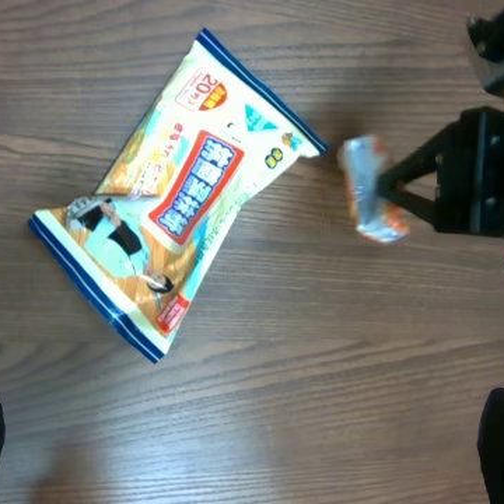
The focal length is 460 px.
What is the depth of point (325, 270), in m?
0.42
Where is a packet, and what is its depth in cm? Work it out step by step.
Location: (375, 214)
Endpoints: (357, 137), (384, 242)
Span in pixels = sqrt((384 - 357)^2 + (242 - 137)^2) = 108 px
True span ≈ 8.5 cm
Depth = focal length * true span / span in pixels = 460 * 8.5 / 108 = 36.2 cm
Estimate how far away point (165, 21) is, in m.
0.37
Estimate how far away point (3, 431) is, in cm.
10.0
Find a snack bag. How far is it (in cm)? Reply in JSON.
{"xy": [133, 238], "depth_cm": 32.8}
